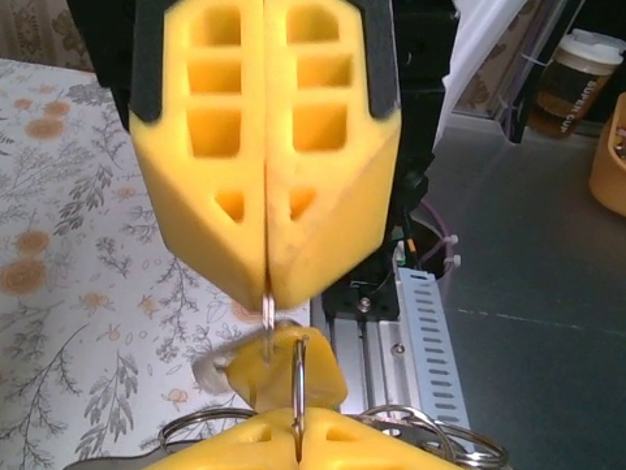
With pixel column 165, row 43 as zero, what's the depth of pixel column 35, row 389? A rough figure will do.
About 263 mm
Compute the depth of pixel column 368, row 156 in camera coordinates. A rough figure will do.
About 91 mm
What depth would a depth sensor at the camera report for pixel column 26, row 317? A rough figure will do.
About 400 mm
